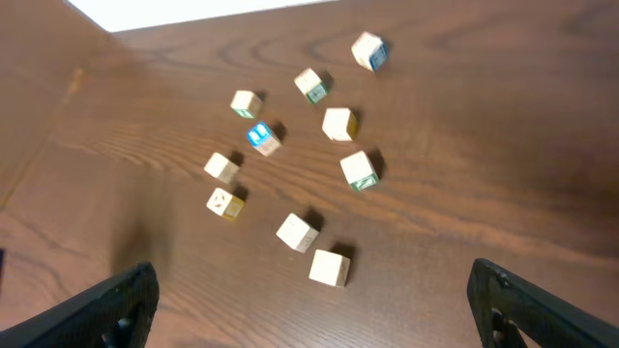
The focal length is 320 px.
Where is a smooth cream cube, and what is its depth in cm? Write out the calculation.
Pixel: (330, 265)
Edge pixels: (325, 284), (334, 253)
Apparent size = sqrt((334 - 325)^2 + (284 - 253)^2) = 32 px
True size: about 3.2 cm
Distance from the camera = focal length * true size / apparent size = 320 * 3.2 / 32 = 32.0 cm
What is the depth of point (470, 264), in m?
0.293
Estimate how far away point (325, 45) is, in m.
0.487
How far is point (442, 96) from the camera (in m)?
0.370
